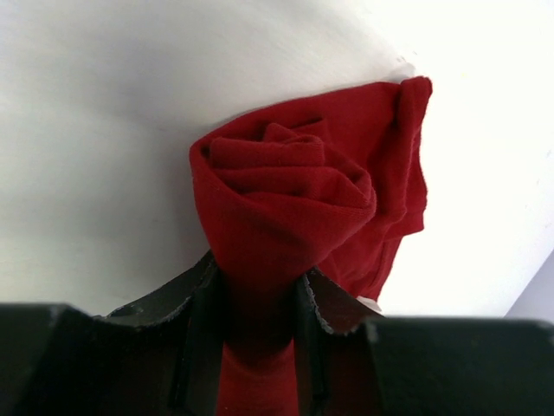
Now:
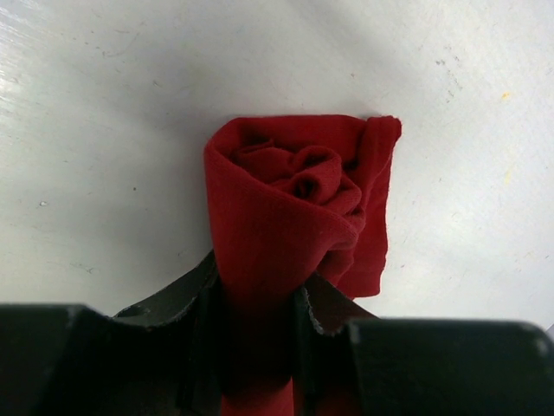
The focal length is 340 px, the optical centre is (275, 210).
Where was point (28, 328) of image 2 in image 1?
on the gripper
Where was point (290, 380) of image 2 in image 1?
on the gripper
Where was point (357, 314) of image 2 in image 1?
on the gripper
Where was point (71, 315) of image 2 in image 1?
on the gripper
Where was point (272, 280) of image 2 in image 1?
on the gripper
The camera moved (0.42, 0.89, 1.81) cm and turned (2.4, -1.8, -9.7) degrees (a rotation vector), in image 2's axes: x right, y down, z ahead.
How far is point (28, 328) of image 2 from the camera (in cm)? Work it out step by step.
Match in image 1: it moves with the camera, so can't triangulate
Depth ≈ 3.3 cm
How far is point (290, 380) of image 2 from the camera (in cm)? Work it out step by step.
Match in image 1: it moves with the camera, so can't triangulate
Depth ≈ 3.0 cm
